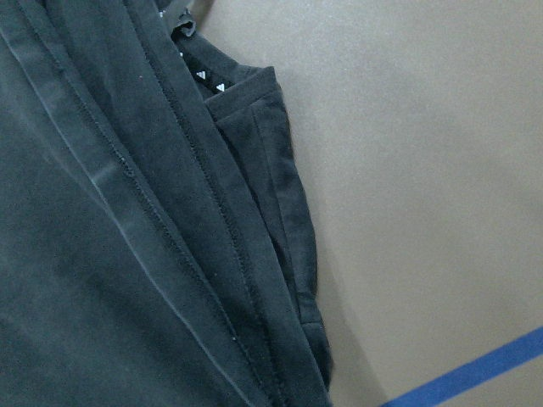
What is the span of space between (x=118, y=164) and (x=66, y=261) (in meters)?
0.067

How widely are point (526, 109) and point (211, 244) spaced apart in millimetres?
173

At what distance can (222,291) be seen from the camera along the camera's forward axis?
0.204 m

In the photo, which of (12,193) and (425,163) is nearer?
(425,163)

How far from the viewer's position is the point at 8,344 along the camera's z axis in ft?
0.756

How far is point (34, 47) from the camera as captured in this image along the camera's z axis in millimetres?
266

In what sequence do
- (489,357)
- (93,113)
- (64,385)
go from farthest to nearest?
(93,113)
(64,385)
(489,357)

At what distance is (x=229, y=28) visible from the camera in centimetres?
25.3

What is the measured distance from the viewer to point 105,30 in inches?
10.60

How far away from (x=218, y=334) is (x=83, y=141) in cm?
14.4

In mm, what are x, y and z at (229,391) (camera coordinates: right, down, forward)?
(-22, 95, 196)

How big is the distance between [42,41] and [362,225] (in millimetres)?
248

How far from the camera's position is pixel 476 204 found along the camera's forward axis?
0.189 m

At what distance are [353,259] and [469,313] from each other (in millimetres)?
58

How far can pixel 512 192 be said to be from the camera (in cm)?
18.5

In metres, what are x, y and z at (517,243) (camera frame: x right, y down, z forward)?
(0.113, 0.019, 0.180)

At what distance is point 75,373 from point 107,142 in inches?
5.25

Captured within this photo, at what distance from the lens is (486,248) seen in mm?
184

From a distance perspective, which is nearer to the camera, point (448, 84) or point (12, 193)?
point (448, 84)

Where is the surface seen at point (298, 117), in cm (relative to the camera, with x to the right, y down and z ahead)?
(1.5, -4.9, 22.6)

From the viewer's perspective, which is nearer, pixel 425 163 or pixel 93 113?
pixel 425 163

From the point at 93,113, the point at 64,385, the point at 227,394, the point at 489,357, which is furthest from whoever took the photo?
the point at 93,113

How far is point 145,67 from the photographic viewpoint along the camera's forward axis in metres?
0.252
